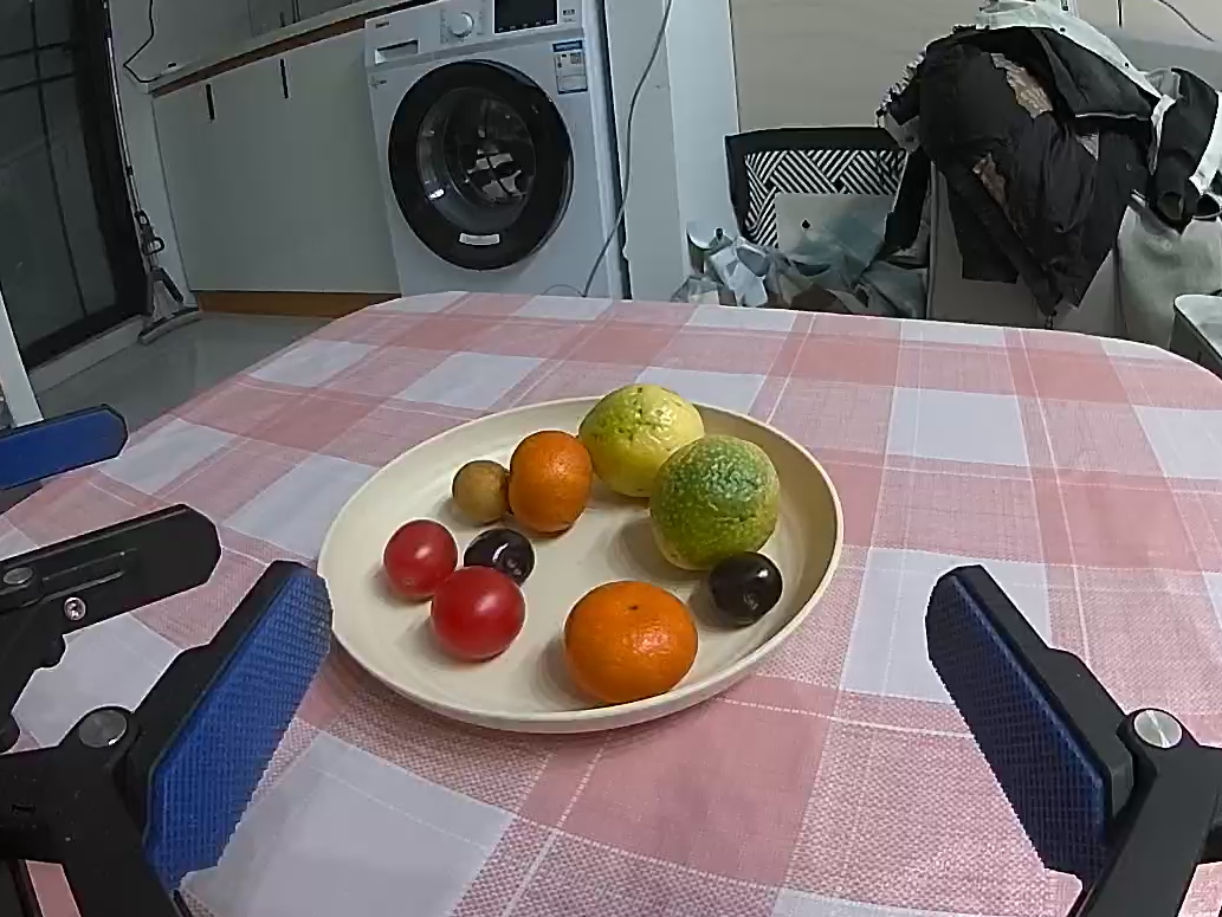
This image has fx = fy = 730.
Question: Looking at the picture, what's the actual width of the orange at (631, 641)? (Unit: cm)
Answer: Approximately 3.9cm.

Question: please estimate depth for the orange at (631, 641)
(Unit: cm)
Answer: About 19.8cm.

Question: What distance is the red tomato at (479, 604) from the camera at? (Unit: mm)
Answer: 227mm from the camera.

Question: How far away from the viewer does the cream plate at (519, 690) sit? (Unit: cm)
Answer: It's about 21.7cm away.

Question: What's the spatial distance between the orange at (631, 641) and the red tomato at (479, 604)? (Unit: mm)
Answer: 57mm or so.

